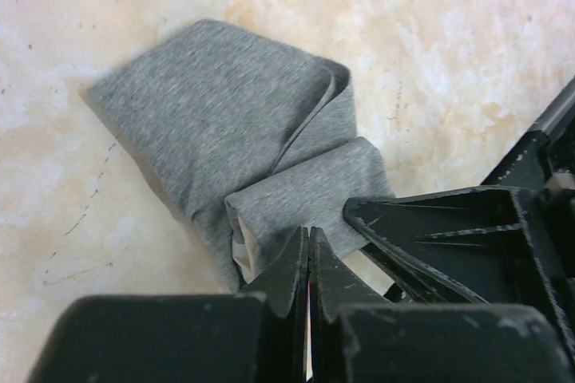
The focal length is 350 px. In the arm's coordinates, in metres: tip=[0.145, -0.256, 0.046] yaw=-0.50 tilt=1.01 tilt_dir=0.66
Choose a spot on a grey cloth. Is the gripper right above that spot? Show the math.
Grey cloth: at (229, 105)
Going straight down, the gripper lands at: (273, 230)
Gap right in the picture ≈ -0.026 m
Gap up in the picture ≈ 0.059 m
Picture right, in the arm's axes = (cos(yaw), sin(yaw)) = (cos(-0.50), sin(-0.50)) = (0.878, -0.479)
Picture up, in the arm's axes = (-sin(yaw), cos(yaw)) = (0.479, 0.878)
Move = gap right * picture right + gap up * picture up = -0.026 * (0.878, -0.479) + 0.059 * (0.479, 0.878) = (0.005, 0.064) m
New position = tip + move = (0.145, -0.256) + (0.005, 0.064) = (0.150, -0.192) m
Distance to move = sqrt(0.005^2 + 0.064^2) = 0.064 m
Lined up (within 0.02 m)? 0.064 >= 0.02, so no
